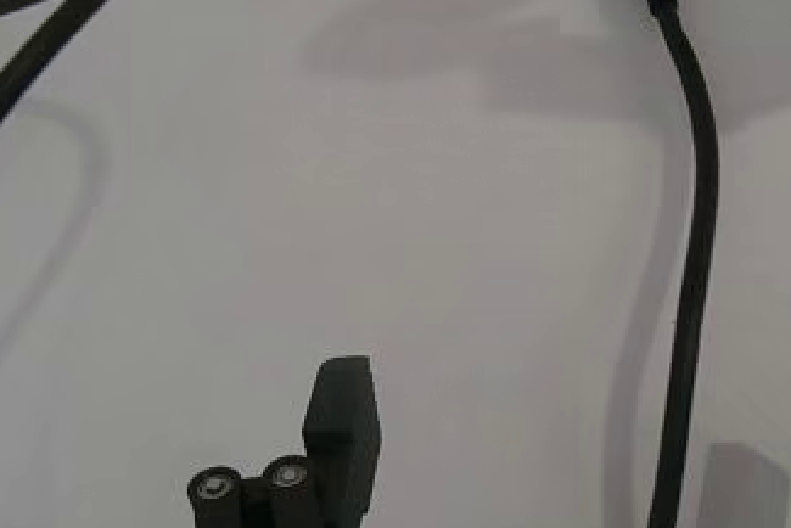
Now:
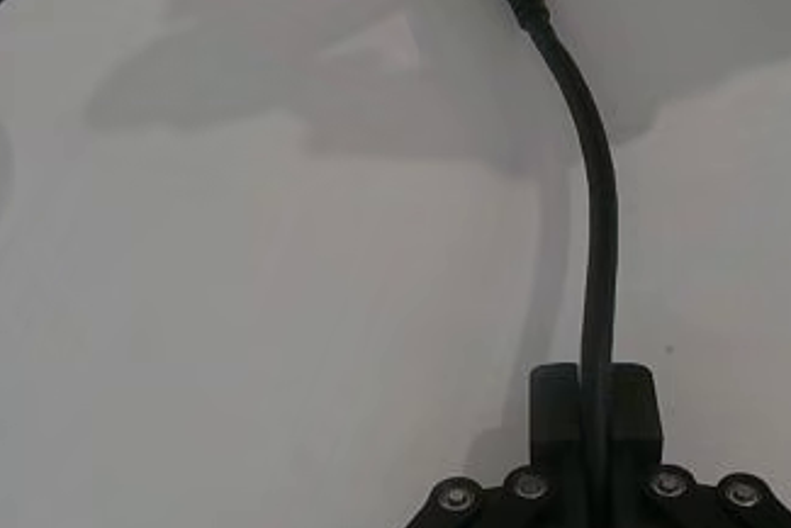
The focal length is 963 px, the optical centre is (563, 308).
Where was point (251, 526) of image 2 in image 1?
hidden
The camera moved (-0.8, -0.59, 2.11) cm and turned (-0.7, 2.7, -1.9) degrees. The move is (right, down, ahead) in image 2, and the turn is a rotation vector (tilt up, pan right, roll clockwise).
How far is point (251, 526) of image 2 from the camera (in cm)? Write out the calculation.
Same point in image 1: hidden, so can't triangulate
Depth by eye ≈ 16.7 cm
